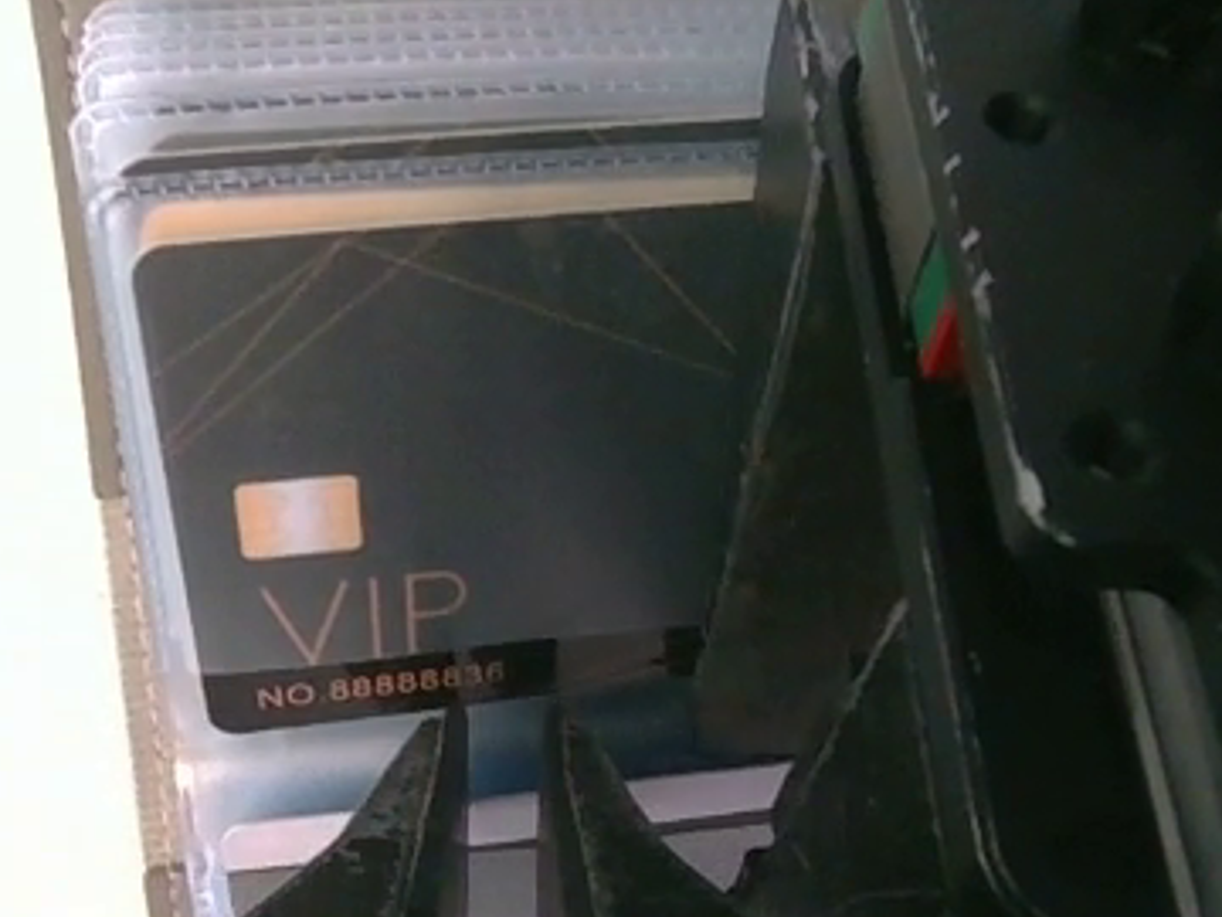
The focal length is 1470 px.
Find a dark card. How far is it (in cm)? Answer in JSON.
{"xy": [446, 392], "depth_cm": 13.2}
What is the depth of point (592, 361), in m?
0.13
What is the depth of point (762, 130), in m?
0.12
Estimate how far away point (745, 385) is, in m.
0.13
